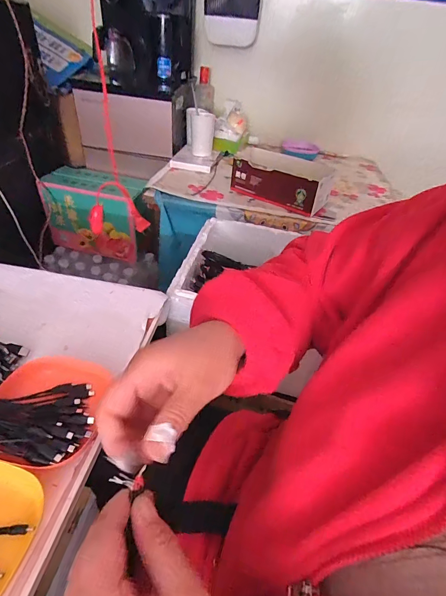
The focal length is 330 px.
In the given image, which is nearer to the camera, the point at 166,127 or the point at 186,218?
the point at 186,218

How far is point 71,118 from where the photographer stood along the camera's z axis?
103.6 centimetres

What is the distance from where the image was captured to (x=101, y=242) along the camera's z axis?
112.9 cm

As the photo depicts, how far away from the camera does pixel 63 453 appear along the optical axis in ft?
1.16

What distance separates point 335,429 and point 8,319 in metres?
0.52

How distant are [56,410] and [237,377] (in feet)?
0.80

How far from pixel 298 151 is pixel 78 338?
1.07 metres

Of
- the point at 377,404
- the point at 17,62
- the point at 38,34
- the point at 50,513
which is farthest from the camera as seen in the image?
the point at 38,34

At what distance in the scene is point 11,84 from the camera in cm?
87.8

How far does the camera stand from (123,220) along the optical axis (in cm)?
103.7

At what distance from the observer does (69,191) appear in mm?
1008

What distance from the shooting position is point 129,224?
3.373 feet

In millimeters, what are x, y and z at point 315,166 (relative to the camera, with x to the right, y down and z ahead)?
(284, -404, 1014)

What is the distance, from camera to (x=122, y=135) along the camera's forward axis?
102.6 cm

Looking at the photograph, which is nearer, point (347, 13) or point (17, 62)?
point (17, 62)

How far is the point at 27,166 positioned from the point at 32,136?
0.12 m

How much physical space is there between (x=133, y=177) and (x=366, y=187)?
0.77 meters

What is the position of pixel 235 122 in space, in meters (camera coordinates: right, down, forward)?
(0.044, -0.596, 1.121)

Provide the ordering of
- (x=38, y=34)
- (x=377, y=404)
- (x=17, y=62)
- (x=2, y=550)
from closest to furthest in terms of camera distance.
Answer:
1. (x=377, y=404)
2. (x=2, y=550)
3. (x=17, y=62)
4. (x=38, y=34)

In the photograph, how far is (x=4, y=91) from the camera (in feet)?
2.85

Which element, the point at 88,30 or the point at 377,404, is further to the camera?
the point at 88,30

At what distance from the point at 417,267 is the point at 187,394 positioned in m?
0.19

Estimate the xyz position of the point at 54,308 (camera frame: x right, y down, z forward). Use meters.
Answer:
(-0.282, 0.017, 0.552)
